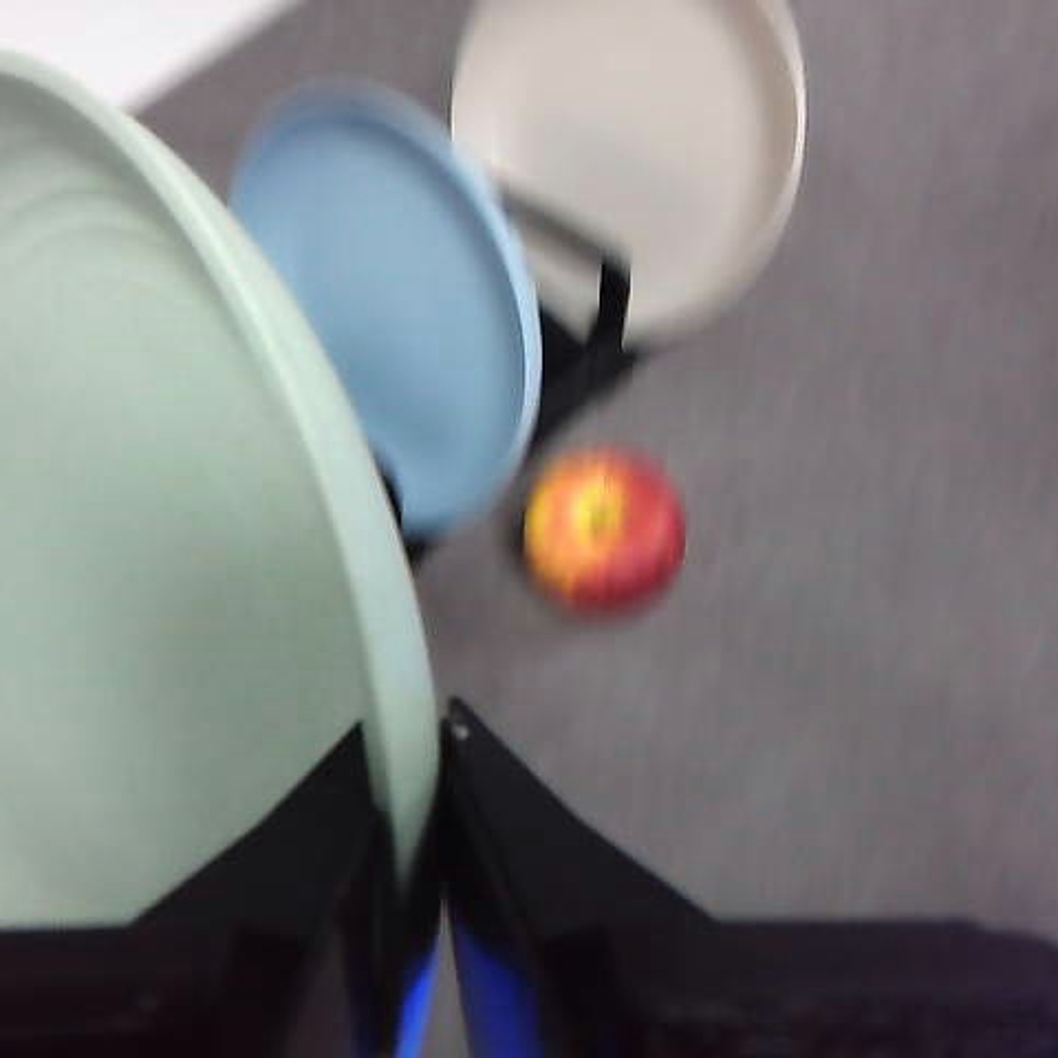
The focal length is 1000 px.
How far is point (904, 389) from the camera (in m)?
0.503
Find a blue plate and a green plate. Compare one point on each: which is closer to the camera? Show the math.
Blue plate: at (375, 221), depth ≈ 45.3 cm
Green plate: at (111, 589), depth ≈ 17.9 cm
Comparison: 17.9 < 45.3
Closer to the camera: green plate
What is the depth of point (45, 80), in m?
0.136
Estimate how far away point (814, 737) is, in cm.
42.8
